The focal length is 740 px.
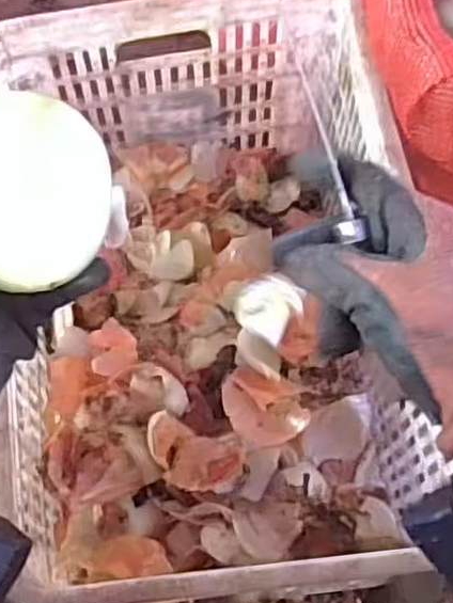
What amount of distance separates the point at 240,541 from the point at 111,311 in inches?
10.09

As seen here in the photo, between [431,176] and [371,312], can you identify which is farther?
[431,176]

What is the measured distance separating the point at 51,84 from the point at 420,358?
1.786 ft

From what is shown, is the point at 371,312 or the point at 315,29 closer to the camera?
the point at 371,312

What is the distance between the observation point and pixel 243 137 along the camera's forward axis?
0.876 meters

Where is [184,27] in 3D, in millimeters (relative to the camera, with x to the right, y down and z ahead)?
(-41, -249, 706)

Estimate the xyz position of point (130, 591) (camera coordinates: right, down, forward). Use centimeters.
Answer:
(-6.5, 19.8, 48.6)

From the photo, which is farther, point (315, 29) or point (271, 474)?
point (315, 29)

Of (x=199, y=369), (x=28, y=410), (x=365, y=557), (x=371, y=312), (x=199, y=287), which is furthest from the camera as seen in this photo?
(x=199, y=287)

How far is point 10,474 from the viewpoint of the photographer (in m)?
0.524

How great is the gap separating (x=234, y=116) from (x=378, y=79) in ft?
0.786

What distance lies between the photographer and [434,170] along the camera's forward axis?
2.132ft

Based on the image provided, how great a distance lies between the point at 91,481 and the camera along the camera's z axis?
2.002 feet

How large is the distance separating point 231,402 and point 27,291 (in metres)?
0.315

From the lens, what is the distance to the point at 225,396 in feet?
2.080

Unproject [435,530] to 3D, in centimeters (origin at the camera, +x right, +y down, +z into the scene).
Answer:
(10.3, 11.4, 37.0)

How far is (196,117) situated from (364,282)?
53.4 centimetres

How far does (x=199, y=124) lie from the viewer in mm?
844

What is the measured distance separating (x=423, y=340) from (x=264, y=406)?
0.337 meters

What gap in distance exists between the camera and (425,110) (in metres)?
0.597

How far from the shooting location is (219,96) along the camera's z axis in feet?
2.659

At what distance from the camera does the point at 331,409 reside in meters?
0.727

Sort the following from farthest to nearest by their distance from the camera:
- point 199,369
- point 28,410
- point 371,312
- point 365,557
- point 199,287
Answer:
1. point 199,287
2. point 199,369
3. point 28,410
4. point 365,557
5. point 371,312
